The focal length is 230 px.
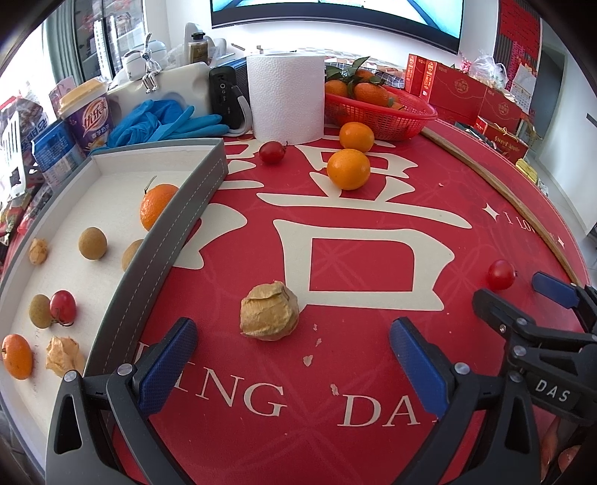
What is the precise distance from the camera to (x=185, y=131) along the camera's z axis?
0.700 ft

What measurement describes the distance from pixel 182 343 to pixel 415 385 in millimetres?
104

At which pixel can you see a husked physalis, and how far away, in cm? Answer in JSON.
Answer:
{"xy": [269, 311], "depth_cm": 9.6}

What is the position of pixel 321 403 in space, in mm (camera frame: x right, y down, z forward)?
(13, 70, 92)

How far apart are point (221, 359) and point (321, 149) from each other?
0.695 ft

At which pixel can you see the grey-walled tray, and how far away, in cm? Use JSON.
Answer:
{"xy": [175, 220], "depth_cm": 12.9}

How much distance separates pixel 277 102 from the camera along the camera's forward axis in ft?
0.61

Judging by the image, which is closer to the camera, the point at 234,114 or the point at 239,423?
the point at 239,423

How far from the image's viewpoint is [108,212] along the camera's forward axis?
0.549 feet

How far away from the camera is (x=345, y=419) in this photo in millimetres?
86

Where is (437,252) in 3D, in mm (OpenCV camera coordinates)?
(105, -2, 143)

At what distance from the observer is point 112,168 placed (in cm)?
20.2

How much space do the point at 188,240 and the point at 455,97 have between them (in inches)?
61.74

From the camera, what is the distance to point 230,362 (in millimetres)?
104

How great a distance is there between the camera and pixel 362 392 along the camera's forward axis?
0.09 m

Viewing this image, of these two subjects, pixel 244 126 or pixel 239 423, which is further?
pixel 244 126

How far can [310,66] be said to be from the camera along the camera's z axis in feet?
0.52

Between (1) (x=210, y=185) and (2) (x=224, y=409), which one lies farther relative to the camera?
(1) (x=210, y=185)

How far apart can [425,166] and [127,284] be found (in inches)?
11.21
